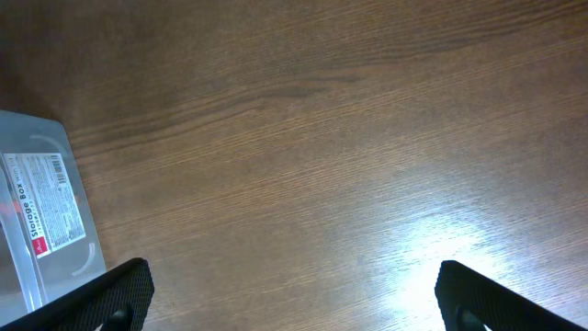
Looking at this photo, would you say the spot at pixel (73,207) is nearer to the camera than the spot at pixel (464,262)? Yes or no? Yes.
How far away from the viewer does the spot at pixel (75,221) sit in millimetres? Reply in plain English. It's roughly 269 mm from the lens.
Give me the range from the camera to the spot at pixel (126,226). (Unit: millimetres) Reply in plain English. It's about 302 mm away.
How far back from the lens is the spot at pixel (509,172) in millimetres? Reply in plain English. It's 306 mm away.
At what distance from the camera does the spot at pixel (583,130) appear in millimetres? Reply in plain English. Estimated at 305 mm.
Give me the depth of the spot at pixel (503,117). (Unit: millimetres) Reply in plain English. It's 302 mm away.
